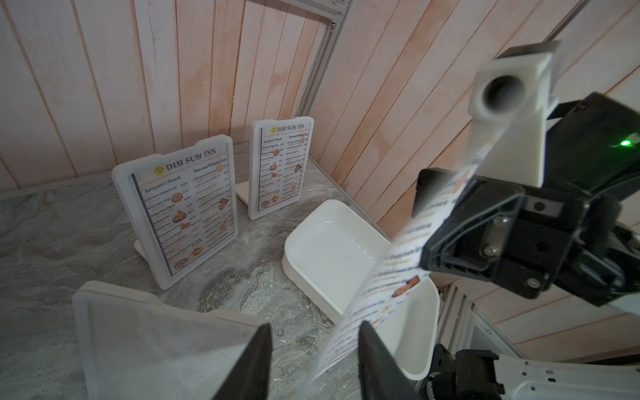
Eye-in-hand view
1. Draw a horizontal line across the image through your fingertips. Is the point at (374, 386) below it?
yes
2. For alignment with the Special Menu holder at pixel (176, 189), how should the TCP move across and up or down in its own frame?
197 mm left / 39 mm down
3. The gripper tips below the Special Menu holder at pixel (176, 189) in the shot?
yes
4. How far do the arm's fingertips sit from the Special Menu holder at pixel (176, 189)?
308 mm
